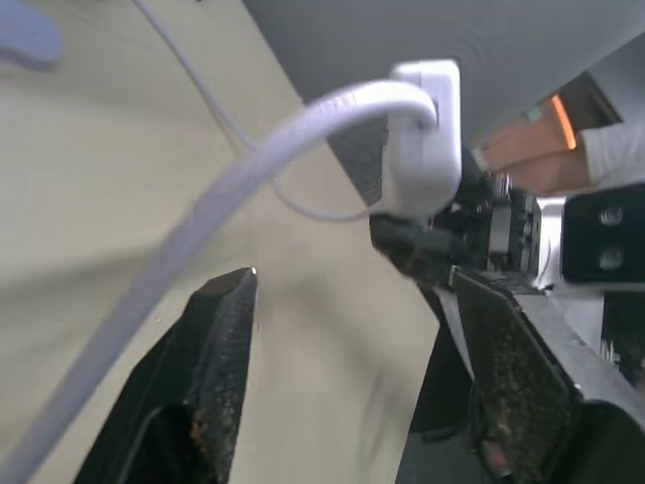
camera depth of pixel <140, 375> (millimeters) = 64
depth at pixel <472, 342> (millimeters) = 90
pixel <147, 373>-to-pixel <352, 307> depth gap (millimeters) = 330
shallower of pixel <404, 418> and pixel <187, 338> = pixel <187, 338>
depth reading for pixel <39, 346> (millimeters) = 142
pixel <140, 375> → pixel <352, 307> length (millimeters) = 337
